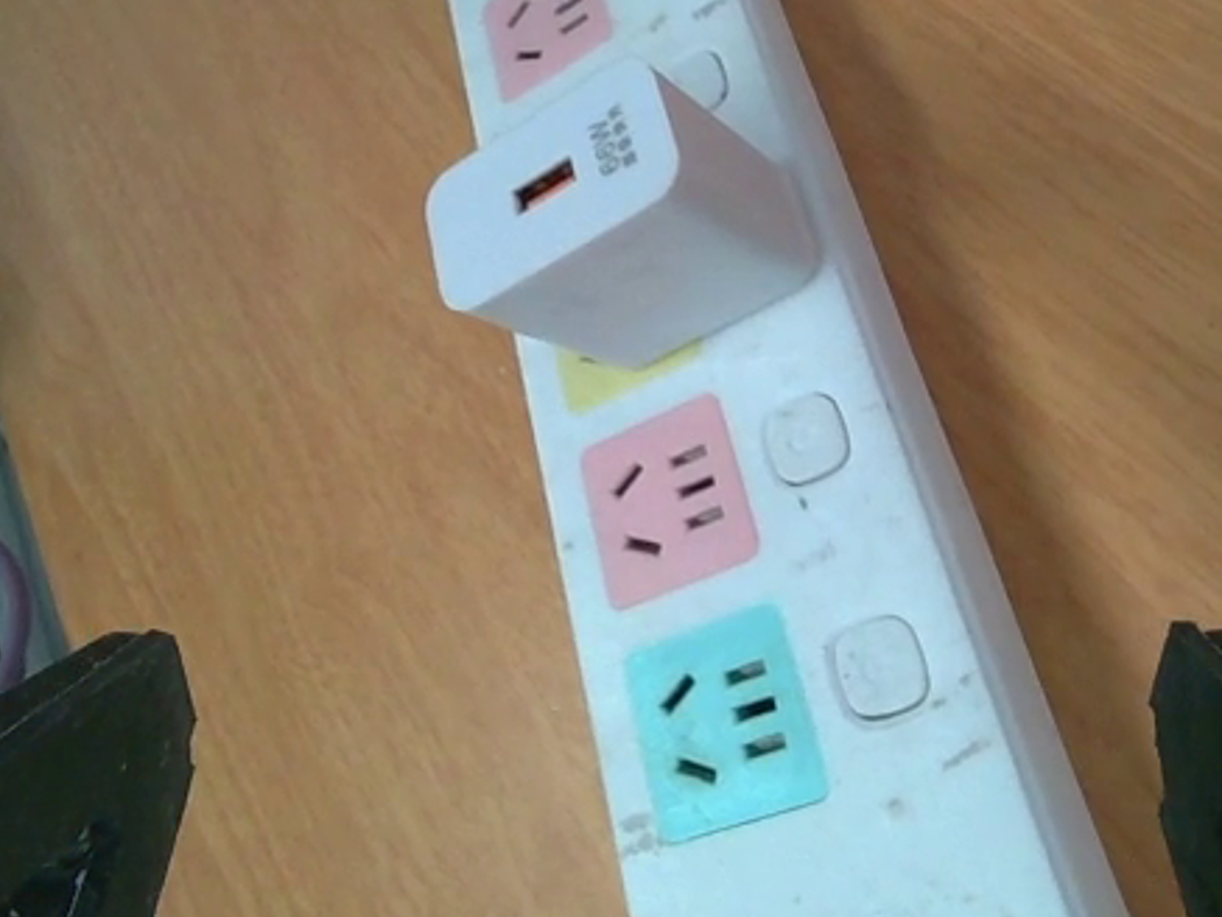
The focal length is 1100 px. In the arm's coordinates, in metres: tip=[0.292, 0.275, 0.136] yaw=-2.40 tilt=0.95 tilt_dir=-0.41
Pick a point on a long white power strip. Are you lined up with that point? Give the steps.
Long white power strip: pixel (845, 798)
Where the gripper would land if lowered straight down: (972, 717)
Offset right in the image ≈ -0.022 m
Offset up in the image ≈ -0.012 m
Image right, in the arm's axes = (cos(yaw), sin(yaw)) = (cos(-2.40), sin(-2.40)) = (-0.737, -0.675)
Image up, in the arm's axes = (-sin(yaw), cos(yaw)) = (0.675, -0.737)
Move = offset right × image right + offset up × image up = -0.022 × (-0.737, -0.675) + (-0.012) × (0.675, -0.737) = (0.008, 0.024) m
Goal = tip + move = (0.292, 0.275) + (0.008, 0.024) = (0.300, 0.299) m
Length of the move = √(0.008² + 0.024²) = 0.025 m
Lined up (within 0.02 m)? 0.025 ≥ 0.02, so no
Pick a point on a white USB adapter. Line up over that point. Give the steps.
White USB adapter: pixel (616, 227)
Where the gripper would land if lowered straight down: (972, 717)
Offset right in the image ≈ -0.034 m
Offset up in the image ≈ 0.071 m
Image right, in the arm's axes = (cos(yaw), sin(yaw)) = (cos(-2.40), sin(-2.40)) = (-0.737, -0.675)
Image up, in the arm's axes = (-sin(yaw), cos(yaw)) = (0.675, -0.737)
Move = offset right × image right + offset up × image up = -0.034 × (-0.737, -0.675) + 0.071 × (0.675, -0.737) = (0.073, -0.029) m
Goal = tip + move = (0.292, 0.275) + (0.073, -0.029) = (0.365, 0.246) m
Length of the move = √(0.073² + (-0.029)²) = 0.079 m
Already lined up (within 0.02 m)? 0.079 ≥ 0.02, so no
